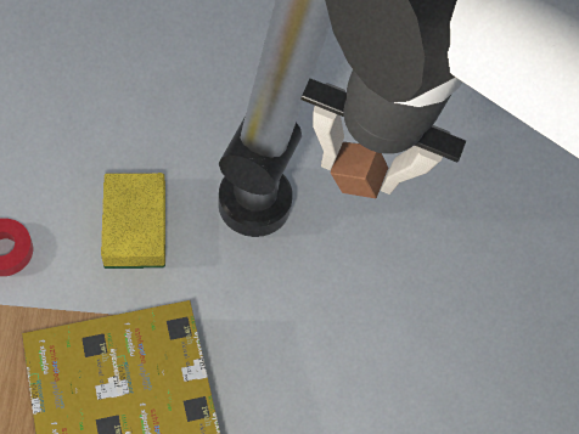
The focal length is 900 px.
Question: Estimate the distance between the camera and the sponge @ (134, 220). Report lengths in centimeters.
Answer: 106.1 cm.

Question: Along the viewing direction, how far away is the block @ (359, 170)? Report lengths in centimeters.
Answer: 71.8 cm.

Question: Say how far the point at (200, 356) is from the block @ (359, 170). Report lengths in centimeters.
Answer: 34.6 cm.

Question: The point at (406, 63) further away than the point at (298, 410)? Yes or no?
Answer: No.

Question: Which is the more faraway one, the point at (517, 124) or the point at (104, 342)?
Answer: The point at (517, 124).

